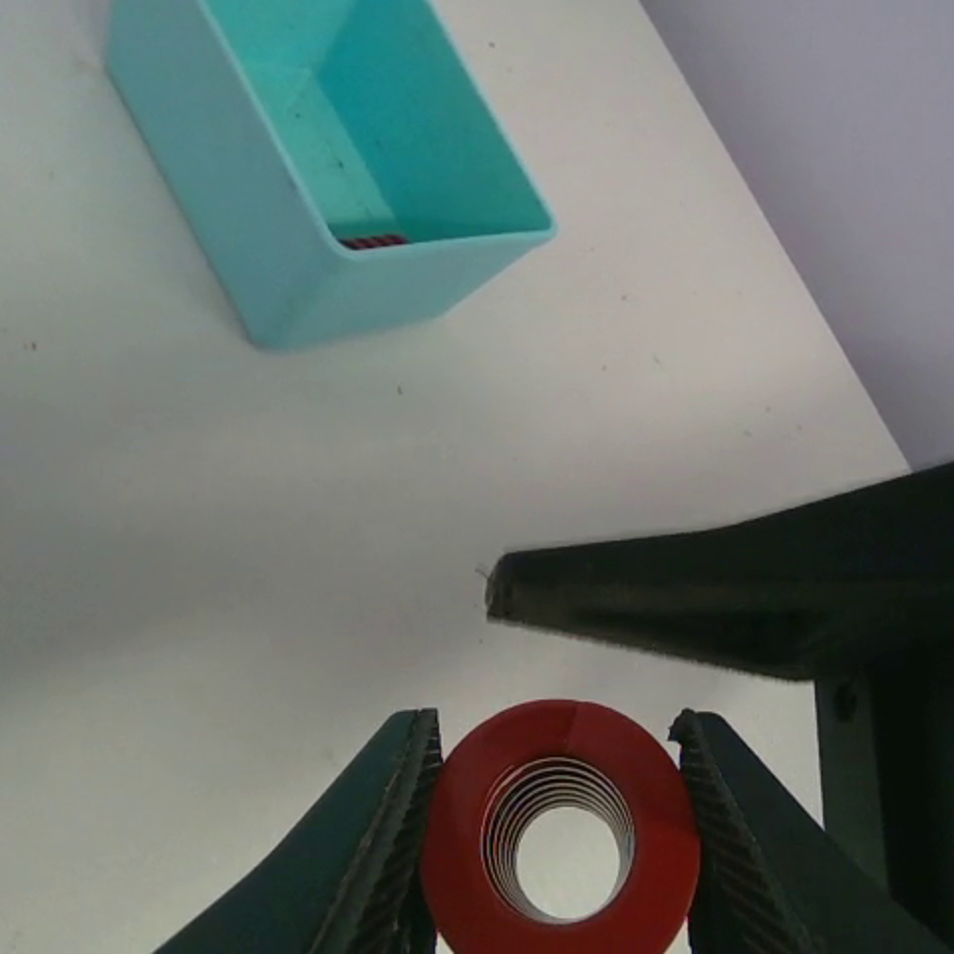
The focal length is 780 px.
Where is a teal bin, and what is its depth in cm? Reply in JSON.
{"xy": [346, 177], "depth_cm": 33.2}
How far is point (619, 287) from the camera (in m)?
0.442
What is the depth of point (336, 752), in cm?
23.9
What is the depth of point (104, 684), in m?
0.206
